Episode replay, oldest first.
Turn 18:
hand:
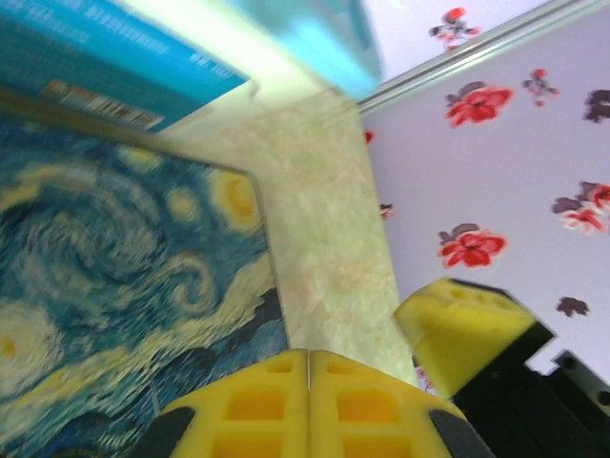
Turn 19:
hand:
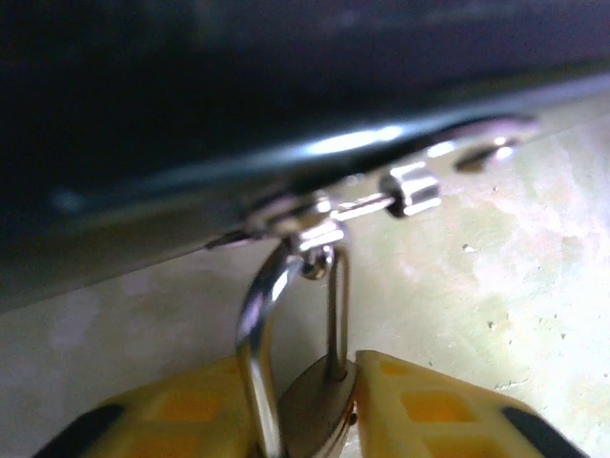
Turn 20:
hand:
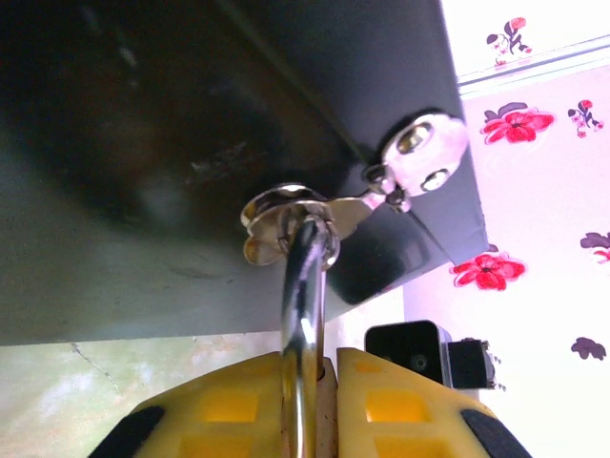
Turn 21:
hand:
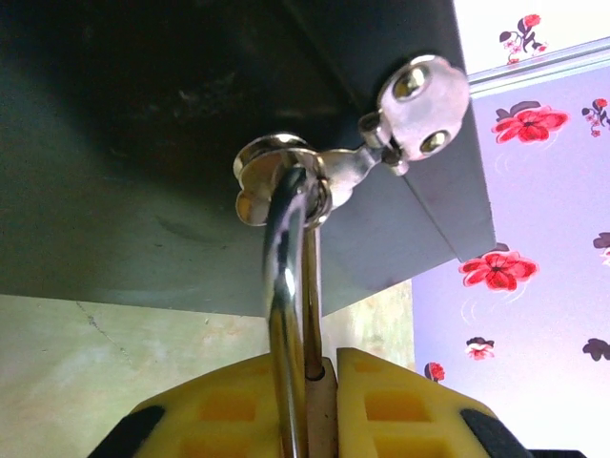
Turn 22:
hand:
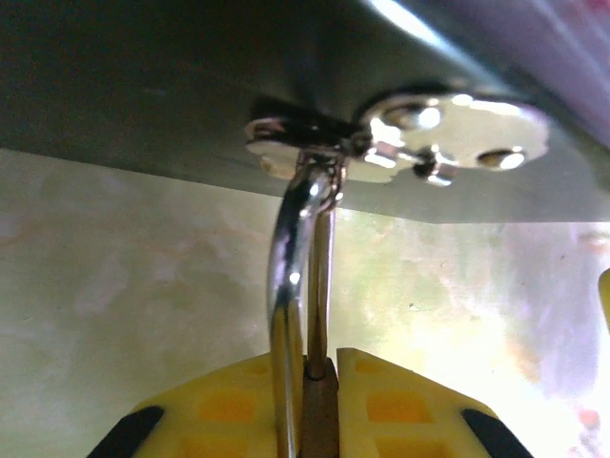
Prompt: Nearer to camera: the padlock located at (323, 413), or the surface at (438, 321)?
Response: The padlock located at (323, 413).

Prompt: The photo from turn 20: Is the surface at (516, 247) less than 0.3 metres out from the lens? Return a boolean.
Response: False

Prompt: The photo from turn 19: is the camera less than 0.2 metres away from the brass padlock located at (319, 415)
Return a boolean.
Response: True

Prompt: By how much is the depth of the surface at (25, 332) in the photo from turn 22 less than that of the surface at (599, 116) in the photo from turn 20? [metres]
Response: 0.556 metres.

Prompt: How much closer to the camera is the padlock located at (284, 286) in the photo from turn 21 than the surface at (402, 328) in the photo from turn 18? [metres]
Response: 0.107 metres.

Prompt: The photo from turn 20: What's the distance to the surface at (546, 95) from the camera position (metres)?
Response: 0.678 metres.

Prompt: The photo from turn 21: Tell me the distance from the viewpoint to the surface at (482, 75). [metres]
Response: 0.718 metres.

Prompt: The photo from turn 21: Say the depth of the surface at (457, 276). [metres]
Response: 0.672 metres.

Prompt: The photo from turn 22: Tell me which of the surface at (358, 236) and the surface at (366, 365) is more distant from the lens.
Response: The surface at (358, 236).

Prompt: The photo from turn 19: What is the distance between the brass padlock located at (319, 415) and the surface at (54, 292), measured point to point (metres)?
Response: 0.063 metres.

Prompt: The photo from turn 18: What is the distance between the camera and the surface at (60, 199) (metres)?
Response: 0.151 metres.

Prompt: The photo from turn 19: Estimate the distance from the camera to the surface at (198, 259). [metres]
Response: 0.095 metres.

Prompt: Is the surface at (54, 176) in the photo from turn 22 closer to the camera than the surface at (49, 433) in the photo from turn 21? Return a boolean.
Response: True

